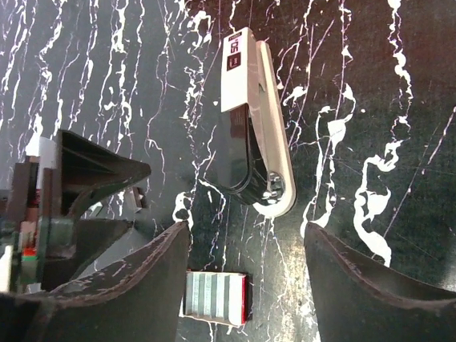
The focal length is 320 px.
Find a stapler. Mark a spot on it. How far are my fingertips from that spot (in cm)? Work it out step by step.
Where the fingertips would meet: pixel (247, 233), depth: about 14.9 cm
Stapler: pixel (252, 160), depth: about 20.1 cm
Ahead = object depth - fingertip depth = 20.1 - 14.9 = 5.2 cm
Right of the fingertips: about 0.3 cm
Down from the fingertips: about -3.9 cm
Straight-line distance = sqrt(ahead^2 + right^2 + down^2) = sqrt(5.2^2 + 0.3^2 + (-3.9)^2) = 6.5 cm
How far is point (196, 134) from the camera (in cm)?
30.5
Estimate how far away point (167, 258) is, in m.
0.11
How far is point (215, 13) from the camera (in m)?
0.32
